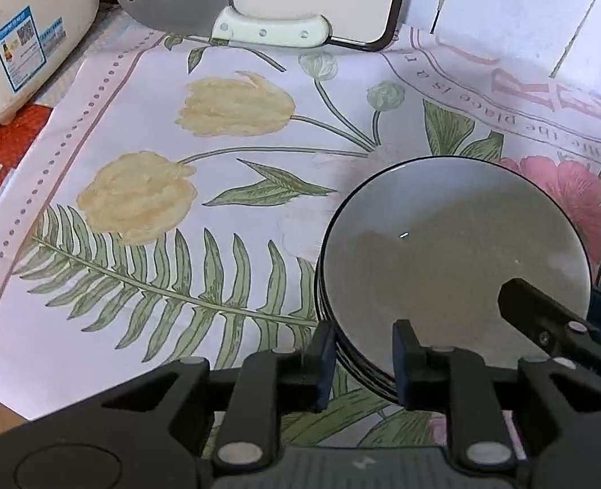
i need the depth for the surface at x=482, y=194
A) 14 inches
B) 7 inches
B
In terms of depth, which comes first from the camera: the surface at x=155, y=258 or the surface at x=95, y=127?
A) the surface at x=155, y=258
B) the surface at x=95, y=127
A
What's the z-distance of the surface at x=77, y=136 from the camera?
A) 9 inches
B) 6 inches
C) 18 inches
D) 13 inches
D
How far from the camera would you say the surface at x=589, y=117 is?
A) 7 inches
B) 14 inches
B
the surface at x=536, y=251 or the surface at x=83, y=357 nearer to camera
A) the surface at x=536, y=251
B) the surface at x=83, y=357
A
Give an estimate of the distance between the surface at x=155, y=258 and the surface at x=589, y=117.
A) 33 inches
B) 18 inches
B
